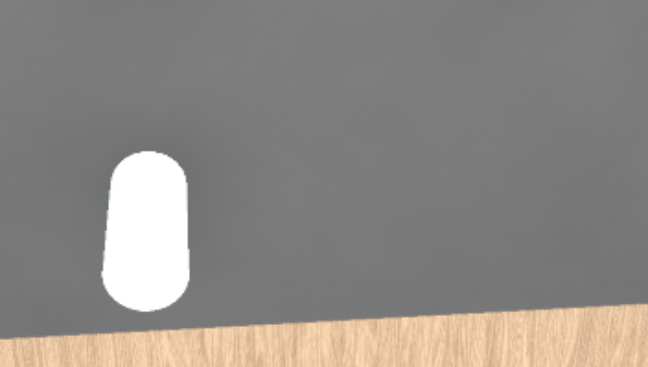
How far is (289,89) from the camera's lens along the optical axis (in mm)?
411

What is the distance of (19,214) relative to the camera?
424 millimetres

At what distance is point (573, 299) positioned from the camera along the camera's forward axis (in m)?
0.469

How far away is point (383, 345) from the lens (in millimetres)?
1605

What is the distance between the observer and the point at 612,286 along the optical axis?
1.537 ft

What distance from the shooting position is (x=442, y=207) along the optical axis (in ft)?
1.451

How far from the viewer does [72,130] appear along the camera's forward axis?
16.11 inches
